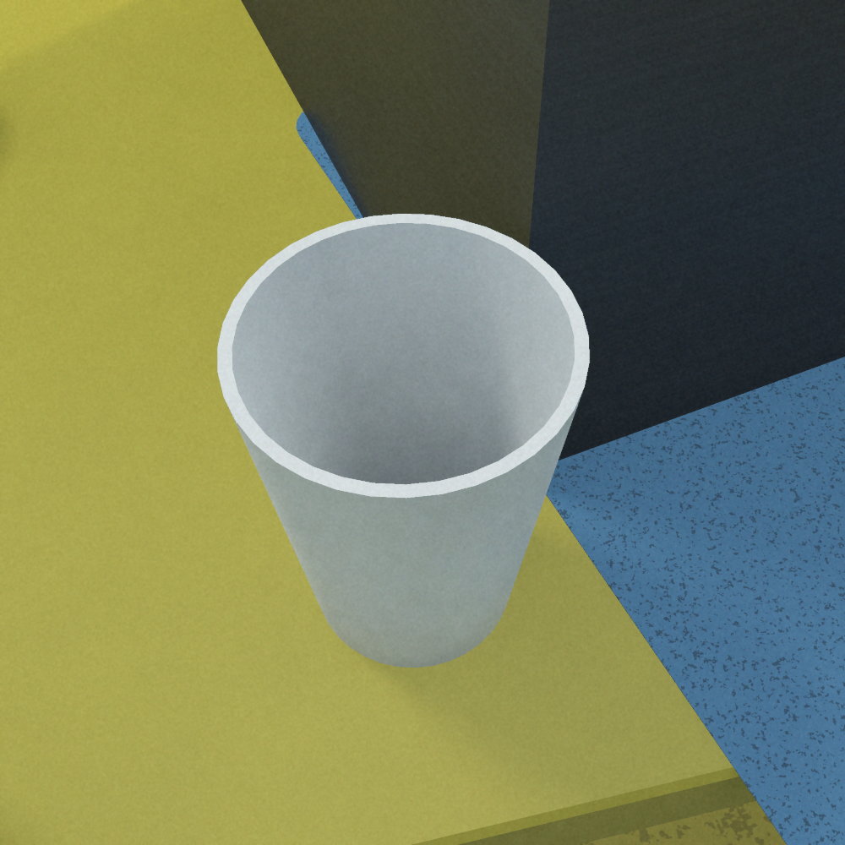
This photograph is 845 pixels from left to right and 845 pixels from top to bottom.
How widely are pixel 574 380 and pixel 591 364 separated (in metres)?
0.079

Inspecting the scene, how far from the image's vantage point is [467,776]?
279mm

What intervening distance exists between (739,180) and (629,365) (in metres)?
0.062

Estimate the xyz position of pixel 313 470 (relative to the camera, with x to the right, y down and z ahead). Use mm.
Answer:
(-21, 9, 214)

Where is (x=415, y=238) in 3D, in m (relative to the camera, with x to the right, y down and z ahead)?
(-0.002, -0.042, 0.256)

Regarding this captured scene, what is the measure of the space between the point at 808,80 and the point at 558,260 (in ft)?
0.220

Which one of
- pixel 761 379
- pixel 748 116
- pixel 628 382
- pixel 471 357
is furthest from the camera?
pixel 761 379

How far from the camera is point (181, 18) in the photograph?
472 millimetres

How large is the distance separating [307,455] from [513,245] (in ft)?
0.253

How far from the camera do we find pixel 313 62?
0.393 meters

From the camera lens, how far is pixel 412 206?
334mm

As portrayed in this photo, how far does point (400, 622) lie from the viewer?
0.267 meters

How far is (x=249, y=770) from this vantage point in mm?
280

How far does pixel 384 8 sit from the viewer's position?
0.980 feet

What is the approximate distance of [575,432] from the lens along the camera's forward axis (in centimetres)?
32.6

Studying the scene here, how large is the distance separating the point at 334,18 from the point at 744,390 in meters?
0.171

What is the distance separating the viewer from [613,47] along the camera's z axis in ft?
0.724

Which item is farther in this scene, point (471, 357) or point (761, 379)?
point (761, 379)

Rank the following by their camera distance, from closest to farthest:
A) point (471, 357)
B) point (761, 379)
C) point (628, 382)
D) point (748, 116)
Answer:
point (748, 116) → point (471, 357) → point (628, 382) → point (761, 379)

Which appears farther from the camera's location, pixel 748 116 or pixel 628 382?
pixel 628 382

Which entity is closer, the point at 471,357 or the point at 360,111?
the point at 471,357

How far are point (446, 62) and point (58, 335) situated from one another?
0.555ft

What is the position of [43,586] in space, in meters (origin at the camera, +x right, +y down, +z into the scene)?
(-0.105, 0.045, 0.312)
